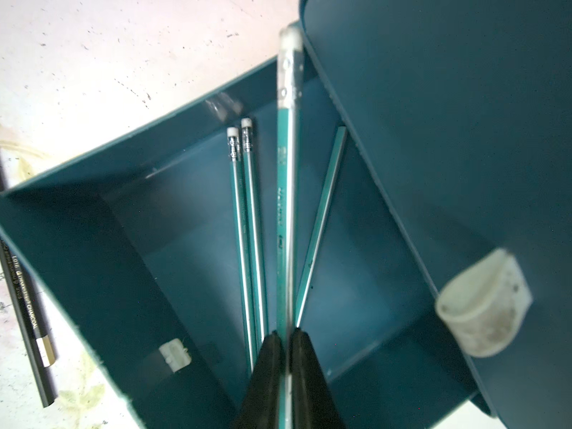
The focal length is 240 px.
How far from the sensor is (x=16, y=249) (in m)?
0.08

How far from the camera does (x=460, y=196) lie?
0.06m

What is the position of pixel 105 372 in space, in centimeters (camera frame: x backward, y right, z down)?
(-8.5, -6.4, 5.2)

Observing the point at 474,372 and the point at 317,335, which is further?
the point at 317,335

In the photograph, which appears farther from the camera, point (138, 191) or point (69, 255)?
point (138, 191)

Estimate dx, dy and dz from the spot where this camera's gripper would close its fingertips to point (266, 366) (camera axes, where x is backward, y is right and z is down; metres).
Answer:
(0.021, -0.005, -0.005)

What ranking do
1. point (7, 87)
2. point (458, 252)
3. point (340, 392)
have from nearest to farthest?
1. point (458, 252)
2. point (340, 392)
3. point (7, 87)

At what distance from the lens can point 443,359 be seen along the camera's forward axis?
0.483 feet

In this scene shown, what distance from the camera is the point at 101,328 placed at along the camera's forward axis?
0.303ft

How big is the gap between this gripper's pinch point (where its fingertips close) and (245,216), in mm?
81

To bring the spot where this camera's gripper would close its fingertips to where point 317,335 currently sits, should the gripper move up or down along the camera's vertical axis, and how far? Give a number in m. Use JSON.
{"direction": "down", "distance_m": 0.031}

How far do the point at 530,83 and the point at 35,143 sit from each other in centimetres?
29.5

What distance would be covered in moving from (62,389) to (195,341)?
0.15m

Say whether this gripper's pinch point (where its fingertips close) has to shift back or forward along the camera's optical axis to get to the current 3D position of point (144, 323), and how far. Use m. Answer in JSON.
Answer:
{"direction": "forward", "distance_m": 0.023}

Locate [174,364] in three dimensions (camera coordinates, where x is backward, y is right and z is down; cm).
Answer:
(-12.2, -5.6, 7.0)

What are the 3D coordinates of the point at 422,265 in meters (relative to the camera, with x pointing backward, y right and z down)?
(-0.098, 0.055, 0.019)

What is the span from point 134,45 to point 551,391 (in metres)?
0.32

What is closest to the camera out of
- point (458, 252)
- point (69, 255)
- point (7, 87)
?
point (458, 252)

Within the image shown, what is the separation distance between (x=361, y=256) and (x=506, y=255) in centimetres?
11.3

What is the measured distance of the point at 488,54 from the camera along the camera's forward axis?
0.137 feet

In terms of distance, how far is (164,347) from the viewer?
122mm

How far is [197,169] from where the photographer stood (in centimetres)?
15.1

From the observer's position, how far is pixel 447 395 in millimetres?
130

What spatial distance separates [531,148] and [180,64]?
0.25 metres

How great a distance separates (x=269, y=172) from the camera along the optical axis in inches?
6.21

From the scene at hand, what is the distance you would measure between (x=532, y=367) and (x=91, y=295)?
0.16 meters

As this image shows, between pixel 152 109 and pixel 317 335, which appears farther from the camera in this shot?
pixel 152 109
